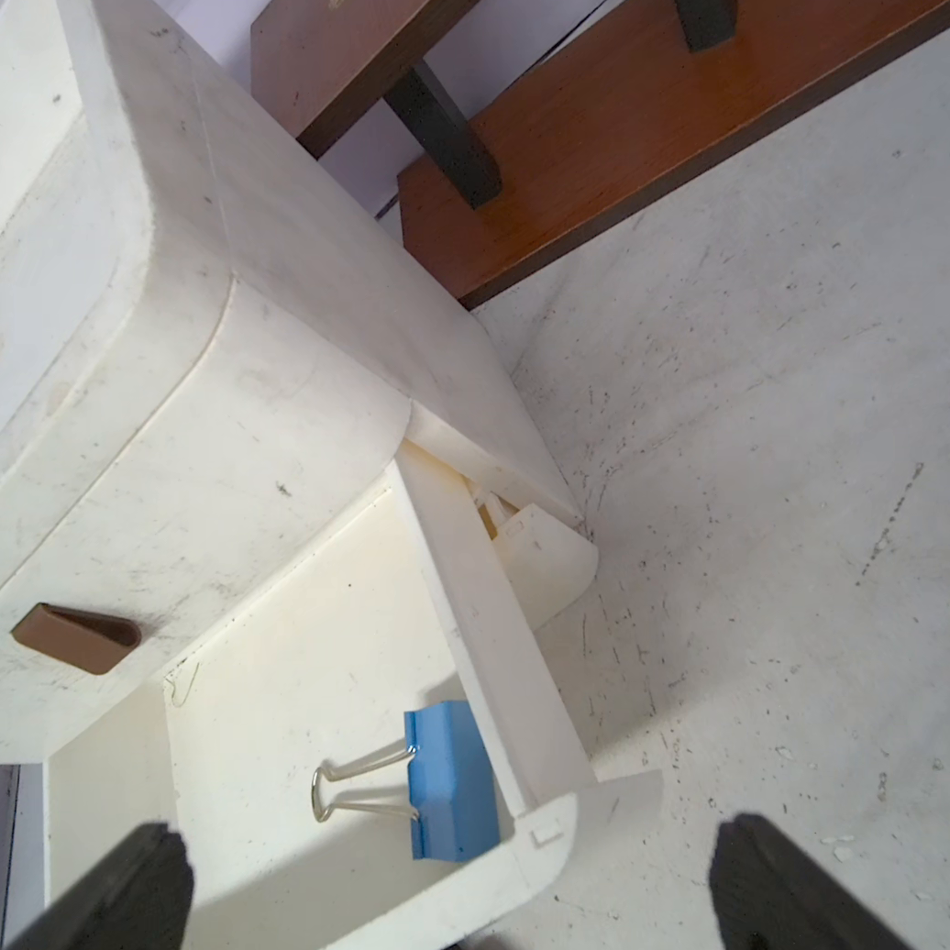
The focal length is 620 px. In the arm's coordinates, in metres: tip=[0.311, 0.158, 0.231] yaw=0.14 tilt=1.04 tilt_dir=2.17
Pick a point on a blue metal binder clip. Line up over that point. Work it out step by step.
Blue metal binder clip: at (456, 831)
Going straight down, the gripper lands at: (765, 819)
Error right in the picture ≈ -0.081 m
Error up in the picture ≈ -0.004 m
Picture right, in the arm's axes = (cos(yaw), sin(yaw)) = (cos(0.14), sin(0.14)) = (0.990, 0.140)
Picture up, in the arm's axes = (-sin(yaw), cos(yaw)) = (-0.140, 0.990)
Move = error right * picture right + error up * picture up = -0.081 * (0.990, 0.140) + (-0.004) * (-0.140, 0.990) = (-0.080, -0.015) m
Target = tip + move = (0.311, 0.158) + (-0.080, -0.015) = (0.231, 0.143) m
Length of the move = sqrt((-0.080)^2 + (-0.015)^2) = 0.081 m
Lined up before the move (within 0.02 m)? 0.081 >= 0.02, so no
